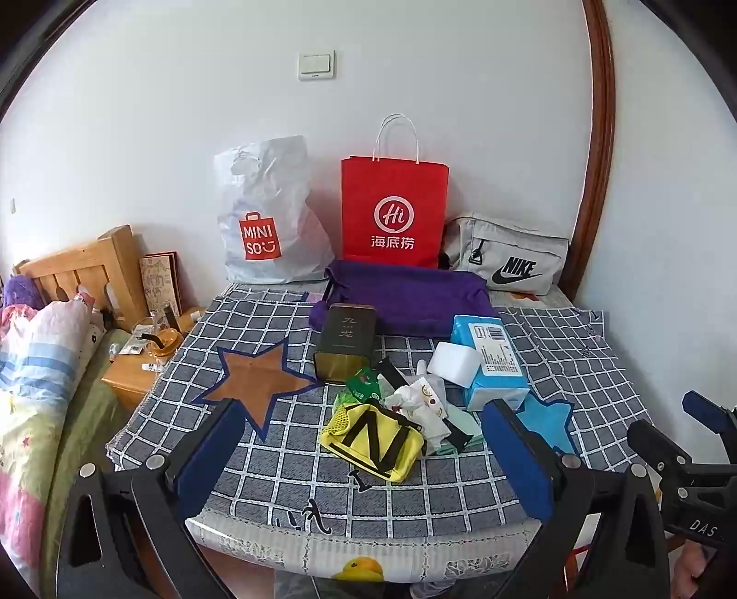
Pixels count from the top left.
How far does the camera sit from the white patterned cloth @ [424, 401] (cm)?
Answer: 33.7
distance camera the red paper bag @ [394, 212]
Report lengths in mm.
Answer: 577
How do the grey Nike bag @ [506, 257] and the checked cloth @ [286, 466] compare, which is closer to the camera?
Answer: checked cloth
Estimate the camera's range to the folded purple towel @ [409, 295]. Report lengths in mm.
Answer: 605
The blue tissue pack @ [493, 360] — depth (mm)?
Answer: 375
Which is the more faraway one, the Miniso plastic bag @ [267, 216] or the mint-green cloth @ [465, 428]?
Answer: Miniso plastic bag
